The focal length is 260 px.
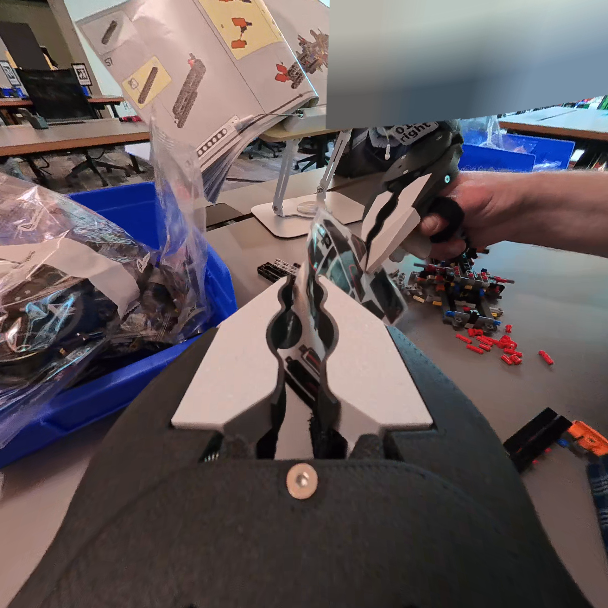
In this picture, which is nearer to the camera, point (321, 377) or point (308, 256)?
point (321, 377)

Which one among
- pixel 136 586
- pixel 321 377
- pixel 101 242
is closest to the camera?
pixel 136 586

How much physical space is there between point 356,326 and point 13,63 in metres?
4.690

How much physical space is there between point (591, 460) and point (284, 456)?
0.764 ft

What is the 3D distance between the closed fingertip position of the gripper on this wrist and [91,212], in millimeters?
279

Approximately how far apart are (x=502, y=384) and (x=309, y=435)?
0.189m

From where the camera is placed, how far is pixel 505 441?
0.196 m

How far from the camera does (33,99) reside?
2473mm

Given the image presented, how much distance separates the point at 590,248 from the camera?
255 mm

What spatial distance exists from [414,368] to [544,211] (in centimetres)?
28.6

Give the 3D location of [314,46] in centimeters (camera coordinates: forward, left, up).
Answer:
(40.8, -1.7, 41.2)

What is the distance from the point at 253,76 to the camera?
0.316 meters

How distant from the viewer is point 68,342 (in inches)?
6.81

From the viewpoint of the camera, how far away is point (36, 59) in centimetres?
265.8

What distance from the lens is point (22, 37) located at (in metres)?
2.560

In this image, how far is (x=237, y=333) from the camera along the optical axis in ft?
0.300

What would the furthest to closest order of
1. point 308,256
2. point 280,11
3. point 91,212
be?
point 280,11 → point 91,212 → point 308,256

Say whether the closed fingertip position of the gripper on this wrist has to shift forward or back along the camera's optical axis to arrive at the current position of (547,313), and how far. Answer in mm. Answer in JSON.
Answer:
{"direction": "forward", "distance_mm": 163}

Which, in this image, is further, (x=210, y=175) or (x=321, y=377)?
(x=210, y=175)

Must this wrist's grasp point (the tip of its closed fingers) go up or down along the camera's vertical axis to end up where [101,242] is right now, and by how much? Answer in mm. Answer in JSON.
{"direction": "up", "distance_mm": 41}

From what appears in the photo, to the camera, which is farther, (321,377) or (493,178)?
(493,178)

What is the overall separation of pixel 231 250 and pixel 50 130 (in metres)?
1.732

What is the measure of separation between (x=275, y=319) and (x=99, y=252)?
219 mm

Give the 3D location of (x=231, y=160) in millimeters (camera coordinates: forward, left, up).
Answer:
(333, 95, 187)

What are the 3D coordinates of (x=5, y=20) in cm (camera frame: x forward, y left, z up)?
(364.9, 426.5, 405.7)

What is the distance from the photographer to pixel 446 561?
0.131 feet

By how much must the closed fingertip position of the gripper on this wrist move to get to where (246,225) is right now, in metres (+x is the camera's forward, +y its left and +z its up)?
(0.340, 0.111, 0.135)
